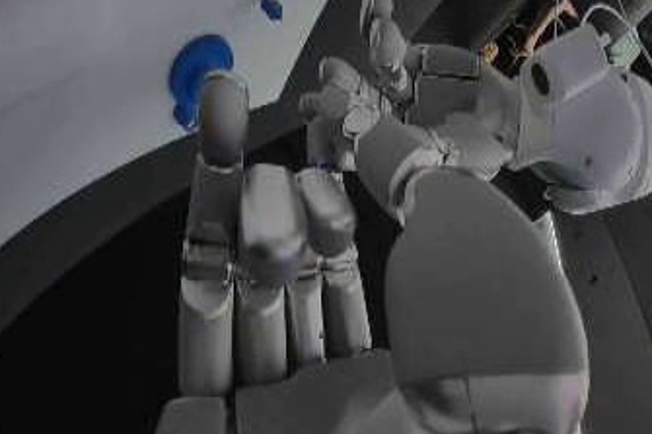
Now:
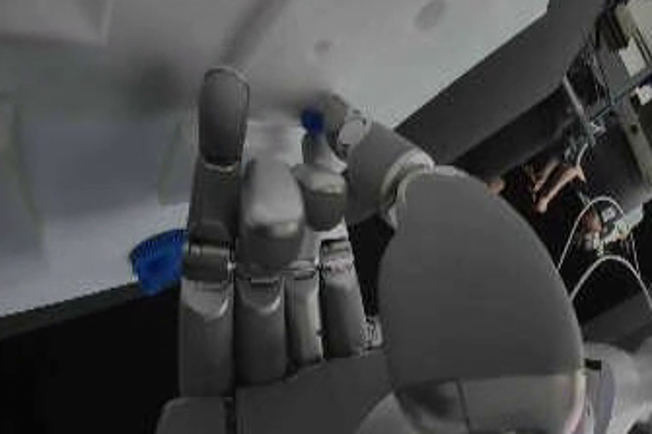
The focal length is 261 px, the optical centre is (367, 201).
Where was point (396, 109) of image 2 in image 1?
out of view
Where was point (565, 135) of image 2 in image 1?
out of view
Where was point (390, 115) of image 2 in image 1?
out of view
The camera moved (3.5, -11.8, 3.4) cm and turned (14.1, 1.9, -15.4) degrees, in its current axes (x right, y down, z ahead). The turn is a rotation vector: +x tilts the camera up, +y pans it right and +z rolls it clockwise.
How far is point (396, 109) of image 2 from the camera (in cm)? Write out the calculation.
In image 1: out of view, so can't triangulate
Depth by eye ~ 19.3 cm
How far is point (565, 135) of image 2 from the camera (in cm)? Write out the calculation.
In image 1: out of view, so can't triangulate
Depth by eye ~ 114.0 cm
